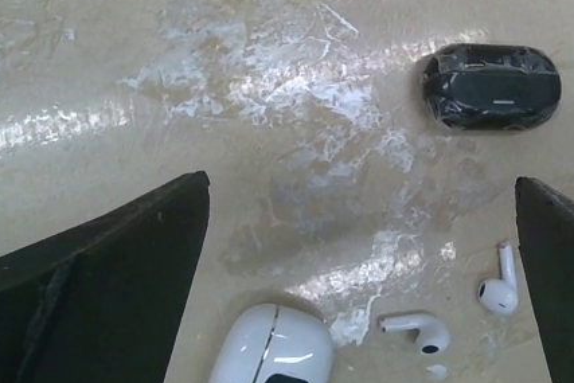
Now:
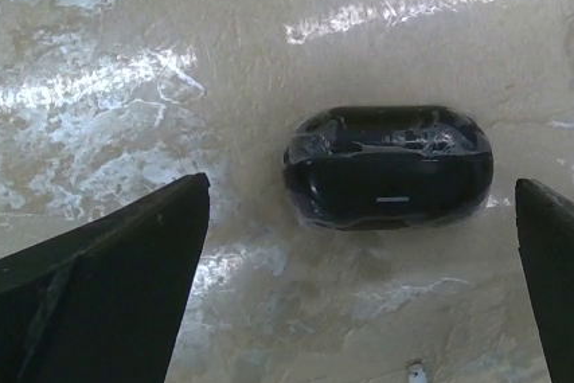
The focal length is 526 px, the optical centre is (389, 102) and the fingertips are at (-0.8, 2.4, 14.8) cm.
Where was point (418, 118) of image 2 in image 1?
[516, 50]
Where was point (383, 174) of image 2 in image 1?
[498, 83]
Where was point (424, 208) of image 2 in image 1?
[523, 109]
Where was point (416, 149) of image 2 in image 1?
[519, 68]
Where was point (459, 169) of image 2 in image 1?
[545, 83]
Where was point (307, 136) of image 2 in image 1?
[447, 56]
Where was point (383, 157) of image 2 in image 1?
[499, 72]
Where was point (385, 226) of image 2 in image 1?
[493, 126]
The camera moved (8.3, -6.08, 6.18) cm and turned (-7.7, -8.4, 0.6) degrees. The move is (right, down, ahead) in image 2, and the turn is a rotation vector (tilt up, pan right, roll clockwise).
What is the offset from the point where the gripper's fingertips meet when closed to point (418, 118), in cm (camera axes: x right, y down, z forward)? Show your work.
Match in image 1: (516, 50)
Lens distortion: small
Corrected for the turn = (516, 50) rotated by (7.7, 8.4, -0.6) degrees = (605, -29)
Shift in x = 605 − 418 = 187 px
Pixels from centre = 605 − 389 = 216 px
Depth = (focal length × move right − pixels from centre × move ahead) / shift = (526 × 8.3 − 216 × 6.18) / 187 = (4365.8 − 1334.88) / 187 = 3030.92 / 187 = 16.2 cm
Right of the camera = (x − centre x) × depth / focal length = (418 − 389) × 16.2 / 526 = 0.9 cm
Down from the camera = (y − centre y) × depth / focal length = (118 − 102) × 16.2 / 526 = 0.5 cm
Offset = (right, down, depth) − fingertips = (0.9, 0.5, 16.2) − (-0.8, 2.4, 14.8) = (1.7, -1.9, 1.4) cm
Is that point where the fingertips would close? no
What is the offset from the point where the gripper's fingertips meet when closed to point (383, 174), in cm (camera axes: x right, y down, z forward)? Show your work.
Match in image 1: (498, 83)
Lens distortion: small
Corrected for the turn = (498, 83) rotated by (7.7, 8.4, -0.6) degrees = (583, 7)
Shift in x = 583 − 383 = 200 px
Pixels from centre = 583 − 389 = 194 px
Depth = (focal length × move right − pixels from centre × move ahead) / shift = (526 × 8.3 − 194 × 6.18) / 200 = (4365.8 − 1198.92) / 200 = 3166.88 / 200 = 15.8 cm
Right of the camera = (x − centre x) × depth / focal length = (383 − 389) × 15.8 / 526 = -0.2 cm
Down from the camera = (y − centre y) × depth / focal length = (174 − 102) × 15.8 / 526 = 2.2 cm
Offset = (right, down, depth) − fingertips = (-0.2, 2.2, 15.8) − (-0.8, 2.4, 14.8) = (0.6, -0.2, 1.0) cm
Is that point where the fingertips would close? maybe
